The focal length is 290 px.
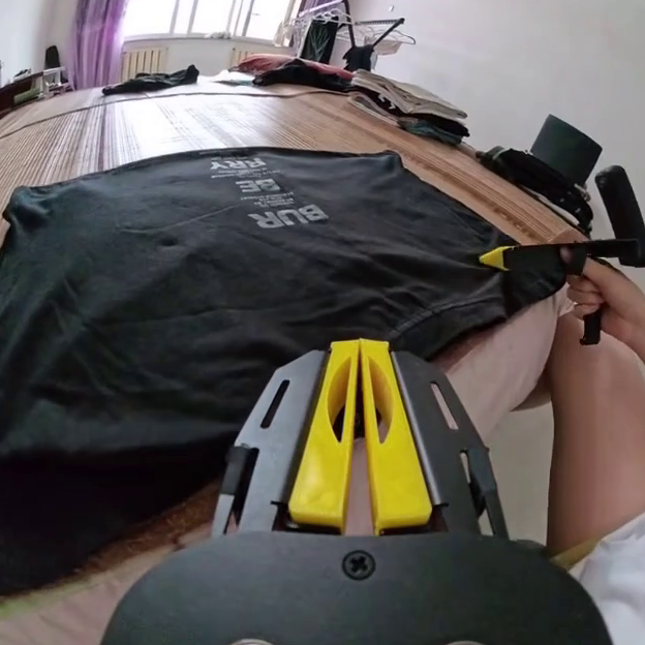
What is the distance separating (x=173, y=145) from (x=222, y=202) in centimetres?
29.5

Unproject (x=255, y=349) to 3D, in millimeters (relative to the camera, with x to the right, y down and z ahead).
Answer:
(-52, 20, 223)

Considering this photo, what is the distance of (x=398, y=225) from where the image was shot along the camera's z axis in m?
0.436

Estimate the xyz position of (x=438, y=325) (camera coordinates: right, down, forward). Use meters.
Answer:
(0.119, 0.001, 0.285)

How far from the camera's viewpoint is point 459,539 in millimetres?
44

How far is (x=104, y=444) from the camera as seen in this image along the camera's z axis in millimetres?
138

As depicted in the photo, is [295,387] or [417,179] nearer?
[295,387]

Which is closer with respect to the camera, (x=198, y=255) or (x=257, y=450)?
(x=257, y=450)

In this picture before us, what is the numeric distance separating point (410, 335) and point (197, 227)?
10.19 inches

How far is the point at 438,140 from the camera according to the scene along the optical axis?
110.2cm

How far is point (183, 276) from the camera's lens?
25.5 centimetres

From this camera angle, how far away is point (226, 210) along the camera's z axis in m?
0.351

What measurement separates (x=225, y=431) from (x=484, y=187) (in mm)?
903

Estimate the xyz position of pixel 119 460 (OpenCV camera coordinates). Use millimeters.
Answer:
(-123, 78, 139)

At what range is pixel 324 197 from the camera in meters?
0.441

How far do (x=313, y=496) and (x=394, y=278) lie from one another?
11.38 inches

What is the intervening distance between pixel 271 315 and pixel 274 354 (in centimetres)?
3.8

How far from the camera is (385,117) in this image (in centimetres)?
104.8

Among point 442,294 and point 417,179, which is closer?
point 442,294

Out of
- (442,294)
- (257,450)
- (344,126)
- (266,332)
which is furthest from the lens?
(344,126)

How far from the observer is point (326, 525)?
0.059 m

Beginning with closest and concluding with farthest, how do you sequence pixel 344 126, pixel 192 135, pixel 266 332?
pixel 266 332 → pixel 192 135 → pixel 344 126
